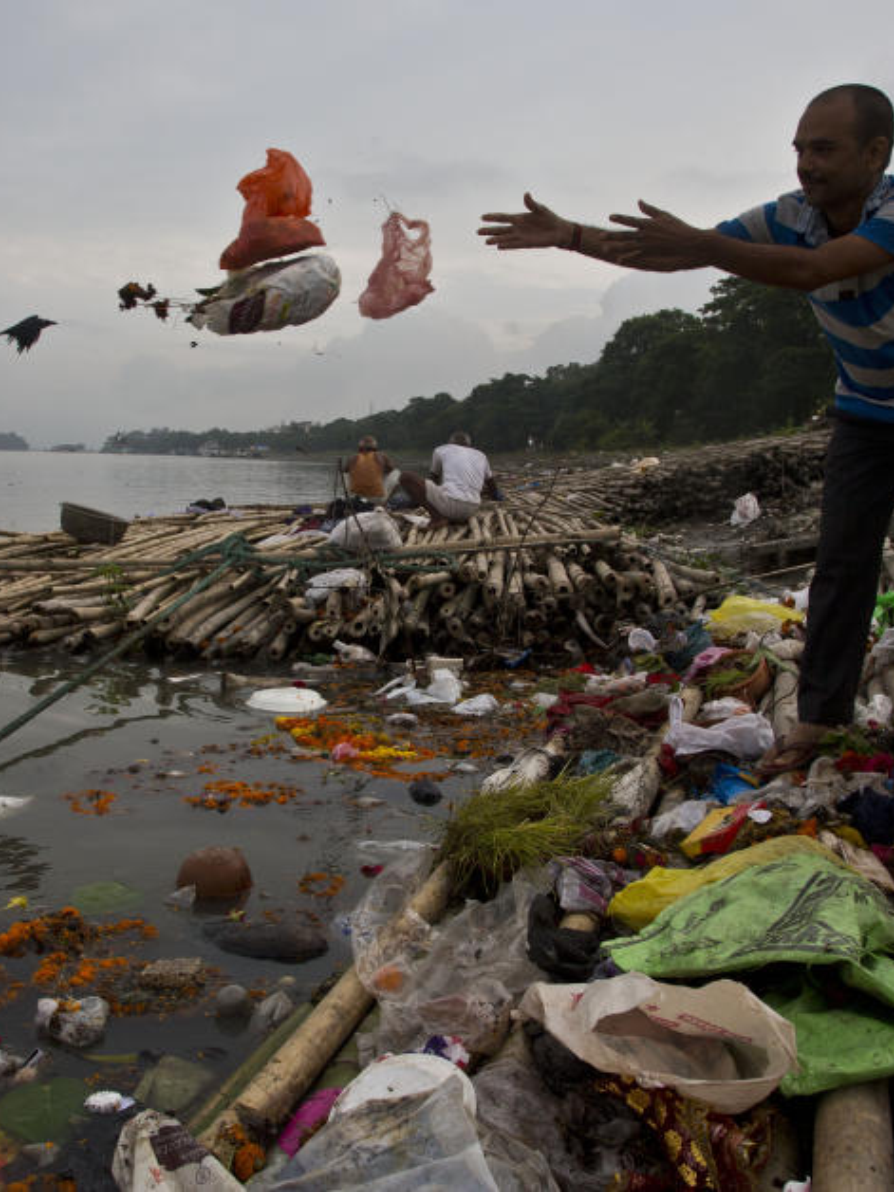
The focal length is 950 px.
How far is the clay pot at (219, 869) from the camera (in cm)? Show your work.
Edges: (176, 878), (252, 878)
True size ≈ 30.5 cm
Apparent size = 252 - 176 = 76 px
Depth = focal length * true size / apparent size = 950 * 30.5 / 76 = 381.2 cm
